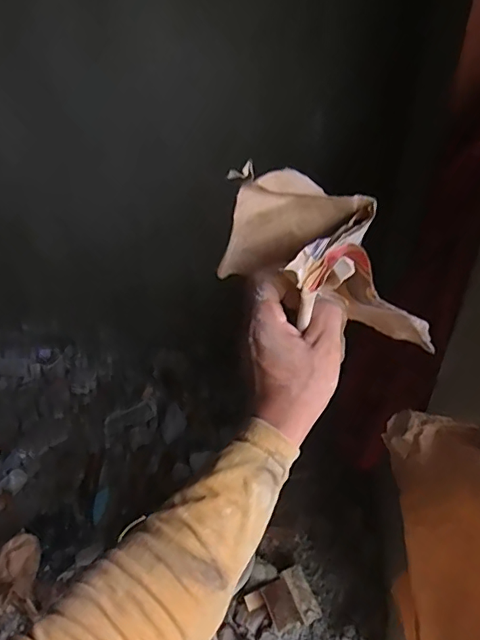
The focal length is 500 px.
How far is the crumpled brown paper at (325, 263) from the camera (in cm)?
37.3
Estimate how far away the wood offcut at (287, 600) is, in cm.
120.0
